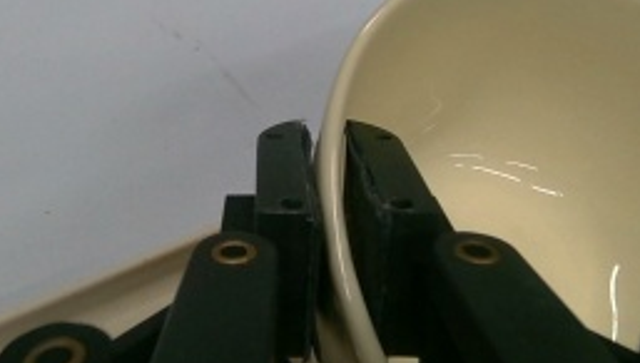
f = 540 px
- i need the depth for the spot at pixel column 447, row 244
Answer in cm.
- 7.3 centimetres
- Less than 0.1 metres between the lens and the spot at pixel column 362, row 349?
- yep
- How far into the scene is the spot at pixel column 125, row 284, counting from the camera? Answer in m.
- 0.142 metres
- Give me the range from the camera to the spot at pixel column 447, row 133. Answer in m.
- 0.148 metres
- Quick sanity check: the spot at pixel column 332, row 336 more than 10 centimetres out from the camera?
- nope
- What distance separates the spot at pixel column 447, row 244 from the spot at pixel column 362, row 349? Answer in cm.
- 1.7 centimetres
